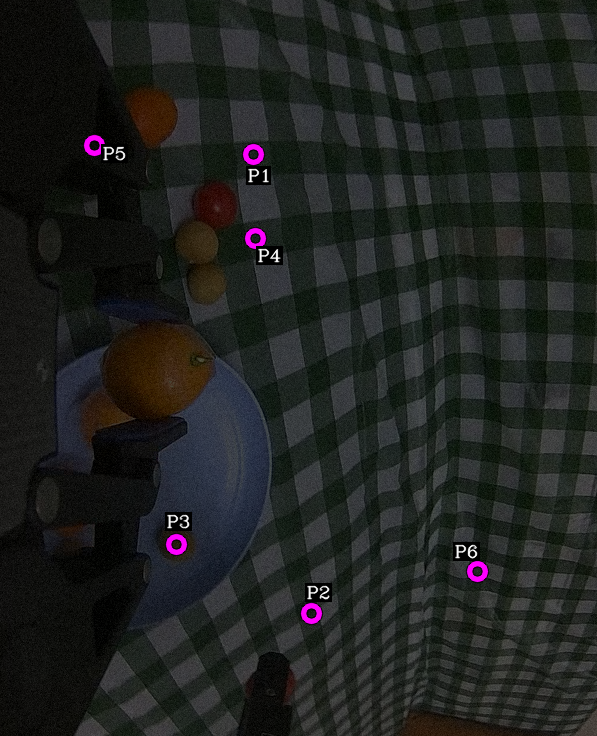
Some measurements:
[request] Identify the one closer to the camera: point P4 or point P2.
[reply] point P4
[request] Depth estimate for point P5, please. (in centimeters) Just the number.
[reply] 6.6
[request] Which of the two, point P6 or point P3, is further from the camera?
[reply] point P6
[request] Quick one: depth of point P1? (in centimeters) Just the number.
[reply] 30.2
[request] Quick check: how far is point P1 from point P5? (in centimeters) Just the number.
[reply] 26.6
